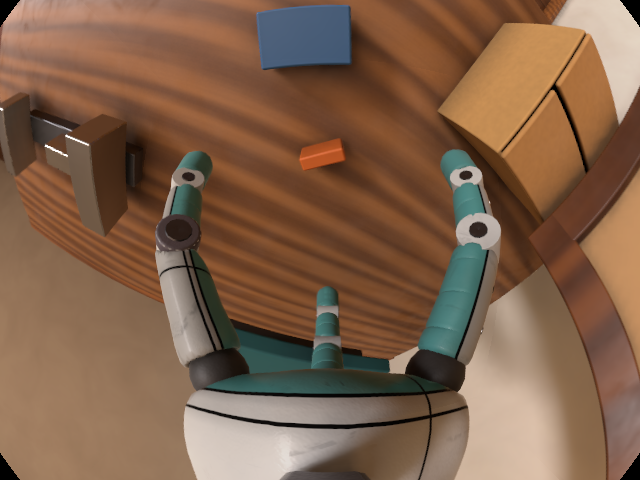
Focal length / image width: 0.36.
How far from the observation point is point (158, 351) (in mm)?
1128

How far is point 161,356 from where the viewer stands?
3.674 ft

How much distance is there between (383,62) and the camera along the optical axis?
0.137m

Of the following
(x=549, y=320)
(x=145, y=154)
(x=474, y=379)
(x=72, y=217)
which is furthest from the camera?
(x=474, y=379)

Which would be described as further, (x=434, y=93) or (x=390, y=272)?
(x=390, y=272)

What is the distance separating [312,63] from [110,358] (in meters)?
1.756

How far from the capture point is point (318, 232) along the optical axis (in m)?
0.262

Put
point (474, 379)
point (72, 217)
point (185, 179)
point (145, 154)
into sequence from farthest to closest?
point (474, 379) → point (72, 217) → point (145, 154) → point (185, 179)

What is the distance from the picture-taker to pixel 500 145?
3.68 inches

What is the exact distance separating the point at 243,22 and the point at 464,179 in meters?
0.186

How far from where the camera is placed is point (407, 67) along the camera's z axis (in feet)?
0.452

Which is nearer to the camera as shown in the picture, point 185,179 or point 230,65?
point 185,179

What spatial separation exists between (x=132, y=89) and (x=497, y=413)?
923 millimetres

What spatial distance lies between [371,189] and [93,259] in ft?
1.820

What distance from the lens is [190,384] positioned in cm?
111.0

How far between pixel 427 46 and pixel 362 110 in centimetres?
8.1

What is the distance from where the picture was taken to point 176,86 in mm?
145

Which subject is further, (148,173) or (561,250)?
(148,173)

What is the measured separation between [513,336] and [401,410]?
701 millimetres

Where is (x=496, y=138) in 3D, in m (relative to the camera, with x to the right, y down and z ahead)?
(0.101, -0.058, 0.097)

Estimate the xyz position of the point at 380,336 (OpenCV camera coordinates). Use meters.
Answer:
(0.134, 0.214, 0.472)

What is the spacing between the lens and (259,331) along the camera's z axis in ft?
0.554

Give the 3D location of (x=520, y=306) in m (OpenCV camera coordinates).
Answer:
(0.557, 0.185, 0.454)
